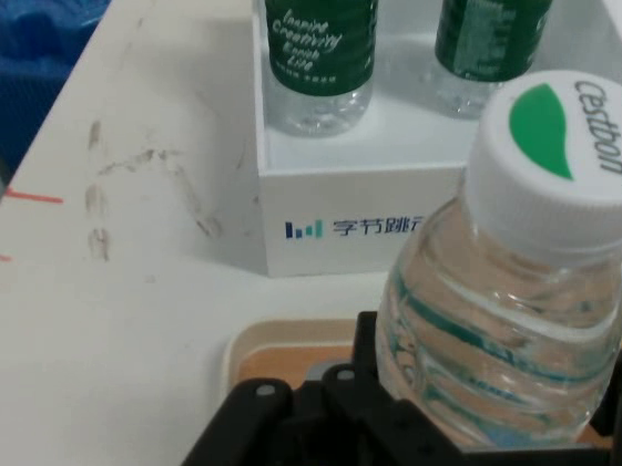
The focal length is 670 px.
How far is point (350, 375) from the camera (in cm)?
14.3
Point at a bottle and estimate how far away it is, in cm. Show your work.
Position in the image: (322, 39)
Edge pixels: (271, 68), (373, 68)
Apparent span = 373 − 271 = 102 px
True span ≈ 5.7 cm
Distance = focal length × true span / apparent span = 670 × 5.7 / 102 = 37.4 cm
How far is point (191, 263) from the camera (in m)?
0.351
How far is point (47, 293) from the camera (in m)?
0.336
